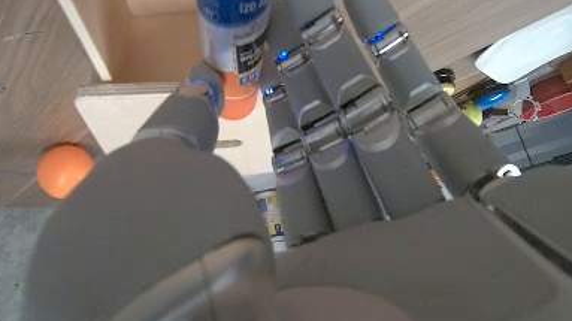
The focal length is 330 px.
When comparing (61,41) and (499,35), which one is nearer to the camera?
(61,41)

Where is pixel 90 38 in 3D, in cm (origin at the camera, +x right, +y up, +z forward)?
(-10.1, 5.8, 16.5)

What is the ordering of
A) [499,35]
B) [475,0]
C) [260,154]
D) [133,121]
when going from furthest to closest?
[499,35], [475,0], [260,154], [133,121]

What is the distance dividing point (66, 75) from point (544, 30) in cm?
66.0

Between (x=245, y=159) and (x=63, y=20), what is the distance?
198 mm

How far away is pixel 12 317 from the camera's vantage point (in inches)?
26.99

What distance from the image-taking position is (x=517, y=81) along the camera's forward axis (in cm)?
71.2

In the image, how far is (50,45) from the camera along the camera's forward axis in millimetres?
306

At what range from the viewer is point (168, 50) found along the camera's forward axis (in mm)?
237

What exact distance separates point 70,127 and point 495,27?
58.5 cm

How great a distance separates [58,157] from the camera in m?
0.47

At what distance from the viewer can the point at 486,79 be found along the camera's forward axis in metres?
0.68

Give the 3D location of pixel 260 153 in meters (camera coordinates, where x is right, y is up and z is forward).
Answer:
(-0.024, 0.007, 0.299)

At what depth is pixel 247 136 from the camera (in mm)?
266

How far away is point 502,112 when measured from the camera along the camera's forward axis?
80.8 centimetres

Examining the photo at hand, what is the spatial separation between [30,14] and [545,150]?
208.2 centimetres

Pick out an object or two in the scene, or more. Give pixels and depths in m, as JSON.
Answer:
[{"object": "open drawer", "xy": [159, 18], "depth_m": 0.252}]

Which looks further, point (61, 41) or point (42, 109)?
point (42, 109)
